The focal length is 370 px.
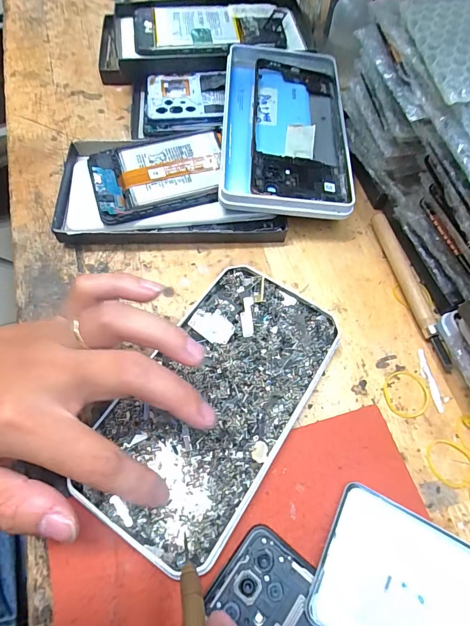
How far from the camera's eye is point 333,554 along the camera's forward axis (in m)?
0.190

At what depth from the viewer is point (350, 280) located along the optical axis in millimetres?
276

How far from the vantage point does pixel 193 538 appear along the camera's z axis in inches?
7.60

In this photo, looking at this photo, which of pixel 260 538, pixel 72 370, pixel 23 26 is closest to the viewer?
pixel 72 370

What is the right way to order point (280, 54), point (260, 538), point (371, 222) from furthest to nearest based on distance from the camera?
point (280, 54), point (371, 222), point (260, 538)

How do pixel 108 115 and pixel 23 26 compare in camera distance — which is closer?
pixel 108 115

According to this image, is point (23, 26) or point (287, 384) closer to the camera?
point (287, 384)

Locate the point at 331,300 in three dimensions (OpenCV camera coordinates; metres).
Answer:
(0.071, -0.009, 0.270)

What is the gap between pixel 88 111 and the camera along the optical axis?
34.0 cm

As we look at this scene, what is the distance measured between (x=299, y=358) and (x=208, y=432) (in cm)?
7.5

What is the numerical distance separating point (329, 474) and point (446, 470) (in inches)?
2.86

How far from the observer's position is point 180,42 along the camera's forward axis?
0.348m

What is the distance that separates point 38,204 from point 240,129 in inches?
6.83

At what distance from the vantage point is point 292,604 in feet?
0.592

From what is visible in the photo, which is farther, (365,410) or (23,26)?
(23,26)

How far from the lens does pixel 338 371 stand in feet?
0.809

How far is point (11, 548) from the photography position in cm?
34.0

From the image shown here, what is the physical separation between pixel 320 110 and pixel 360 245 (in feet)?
0.416

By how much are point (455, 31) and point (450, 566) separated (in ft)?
0.933

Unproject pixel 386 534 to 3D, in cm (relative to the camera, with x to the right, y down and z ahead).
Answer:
(8.0, 11.7, 19.4)

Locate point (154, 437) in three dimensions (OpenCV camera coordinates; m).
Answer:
(-0.048, 0.074, 0.218)

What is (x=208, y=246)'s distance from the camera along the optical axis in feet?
0.932

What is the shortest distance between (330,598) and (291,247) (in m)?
0.221
